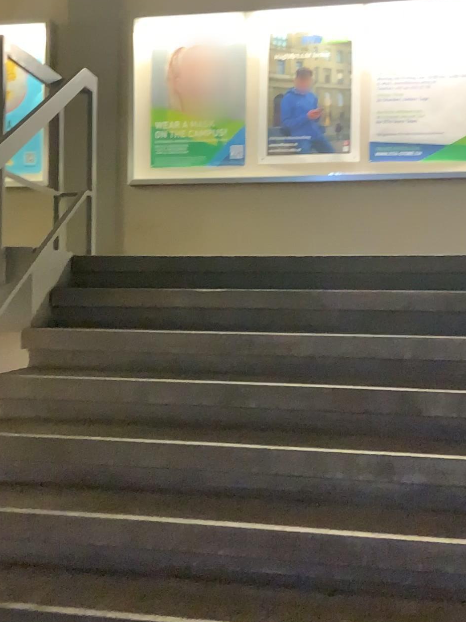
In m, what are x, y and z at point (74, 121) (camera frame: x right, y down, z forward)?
(-0.78, -0.93, 3.87)

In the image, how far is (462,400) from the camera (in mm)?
2778

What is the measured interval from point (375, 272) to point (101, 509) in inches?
69.1

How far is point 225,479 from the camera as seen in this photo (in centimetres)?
253

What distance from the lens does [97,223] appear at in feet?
13.2

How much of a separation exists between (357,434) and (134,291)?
1.33 metres

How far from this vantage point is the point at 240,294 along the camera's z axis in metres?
3.45

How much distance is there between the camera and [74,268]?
3915 millimetres

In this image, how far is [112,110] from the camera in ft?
13.0

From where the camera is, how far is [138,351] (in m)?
3.17

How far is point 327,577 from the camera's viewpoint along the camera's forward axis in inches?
87.2

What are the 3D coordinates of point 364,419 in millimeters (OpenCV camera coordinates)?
(437, 359, 2730)

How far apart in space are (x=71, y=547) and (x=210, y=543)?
1.32 feet

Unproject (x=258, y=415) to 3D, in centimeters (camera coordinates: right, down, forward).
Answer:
(9, 36, 278)

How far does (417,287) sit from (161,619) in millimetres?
1914

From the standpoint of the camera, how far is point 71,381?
310 cm
